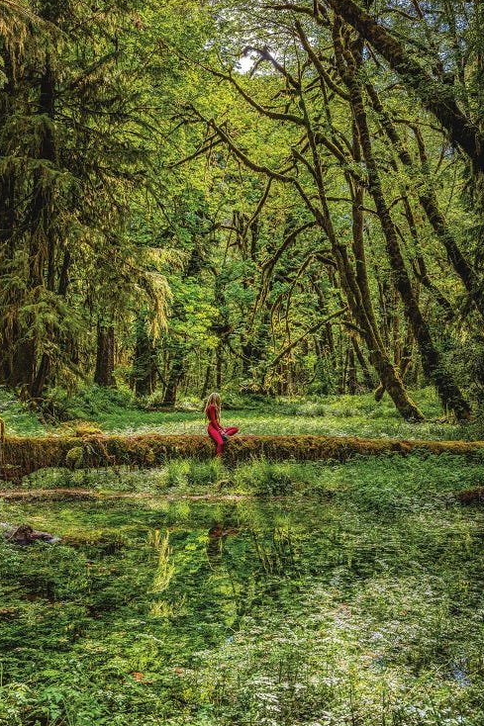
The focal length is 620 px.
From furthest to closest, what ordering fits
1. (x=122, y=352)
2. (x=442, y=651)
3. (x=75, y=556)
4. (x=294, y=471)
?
(x=122, y=352)
(x=294, y=471)
(x=75, y=556)
(x=442, y=651)

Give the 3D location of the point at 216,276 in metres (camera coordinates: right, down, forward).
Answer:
(-1.12, -3.78, 26.94)

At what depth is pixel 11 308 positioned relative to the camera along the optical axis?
13.2 m

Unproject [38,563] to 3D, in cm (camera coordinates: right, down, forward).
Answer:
(-186, 183, 563)

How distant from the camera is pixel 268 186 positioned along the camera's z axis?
1630 centimetres

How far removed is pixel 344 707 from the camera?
10.1 feet

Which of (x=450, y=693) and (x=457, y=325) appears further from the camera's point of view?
(x=457, y=325)

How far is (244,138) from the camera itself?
2069 cm

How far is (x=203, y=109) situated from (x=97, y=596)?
1673cm

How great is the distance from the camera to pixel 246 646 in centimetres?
377

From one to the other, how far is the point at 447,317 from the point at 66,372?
33.3 ft

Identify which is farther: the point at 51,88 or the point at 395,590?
the point at 51,88

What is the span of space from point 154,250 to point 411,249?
22.3ft

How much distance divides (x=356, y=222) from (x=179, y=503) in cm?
979

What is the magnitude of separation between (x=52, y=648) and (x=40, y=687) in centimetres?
54

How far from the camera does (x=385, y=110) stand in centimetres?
1396

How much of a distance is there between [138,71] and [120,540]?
42.7 feet

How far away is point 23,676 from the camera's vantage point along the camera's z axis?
3.30 meters

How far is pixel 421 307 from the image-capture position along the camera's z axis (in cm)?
2588

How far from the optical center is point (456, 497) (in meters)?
9.43

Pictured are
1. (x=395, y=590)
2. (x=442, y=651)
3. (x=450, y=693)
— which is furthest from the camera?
(x=395, y=590)

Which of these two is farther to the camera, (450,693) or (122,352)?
(122,352)

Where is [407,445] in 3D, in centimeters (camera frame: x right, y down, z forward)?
(332, 166, 1241)
